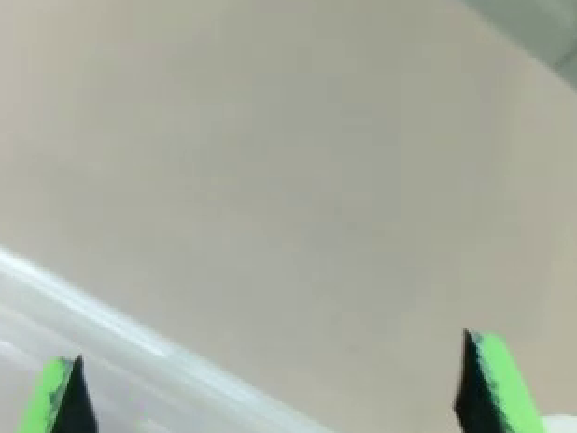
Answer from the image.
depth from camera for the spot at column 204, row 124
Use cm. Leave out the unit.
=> 45.3
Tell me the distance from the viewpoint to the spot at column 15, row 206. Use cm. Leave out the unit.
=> 40.6
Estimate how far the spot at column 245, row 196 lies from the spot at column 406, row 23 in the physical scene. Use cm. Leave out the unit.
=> 19.7
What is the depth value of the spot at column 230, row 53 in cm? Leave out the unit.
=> 46.8
